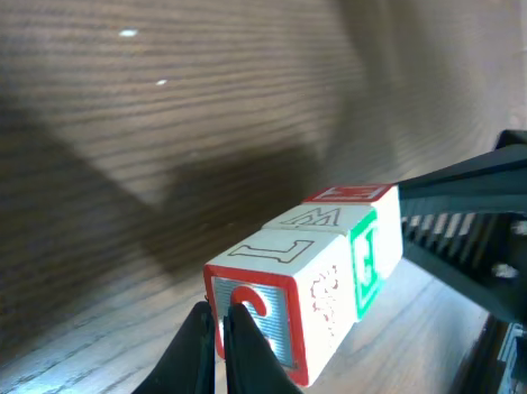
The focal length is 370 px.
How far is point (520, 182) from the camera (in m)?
0.133
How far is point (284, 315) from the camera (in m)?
0.089
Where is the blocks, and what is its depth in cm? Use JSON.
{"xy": [325, 276], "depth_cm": 9.7}
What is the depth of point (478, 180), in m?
0.140
